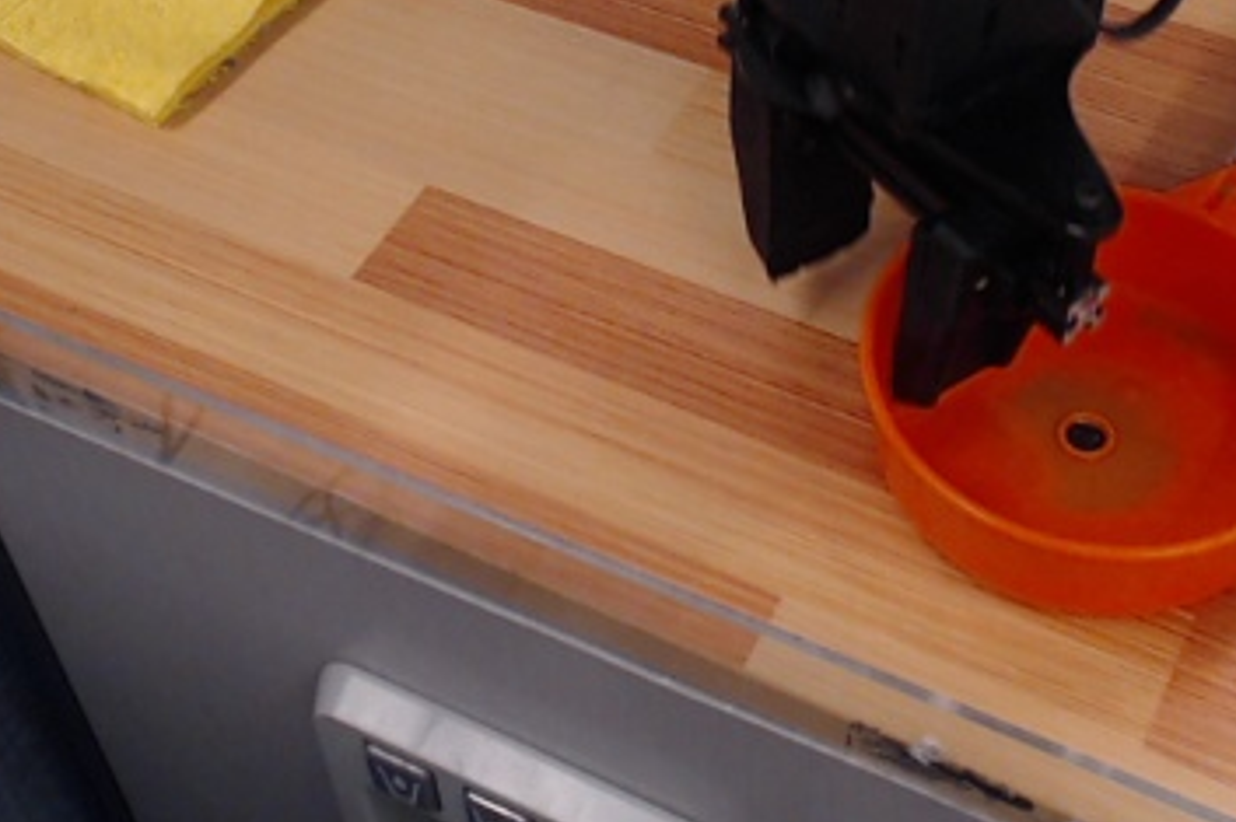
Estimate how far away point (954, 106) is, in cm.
37.8
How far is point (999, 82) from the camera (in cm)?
38.3
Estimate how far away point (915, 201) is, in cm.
39.5
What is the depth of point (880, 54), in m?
0.374
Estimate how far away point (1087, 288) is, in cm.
37.0
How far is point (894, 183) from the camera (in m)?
0.399
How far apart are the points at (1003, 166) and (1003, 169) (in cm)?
0.1
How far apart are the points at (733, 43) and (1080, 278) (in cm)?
9.6
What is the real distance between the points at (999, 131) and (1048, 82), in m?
0.017
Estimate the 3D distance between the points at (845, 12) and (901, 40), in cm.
1.6
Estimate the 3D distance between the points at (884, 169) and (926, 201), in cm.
1.2
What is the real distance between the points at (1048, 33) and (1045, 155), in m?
0.026
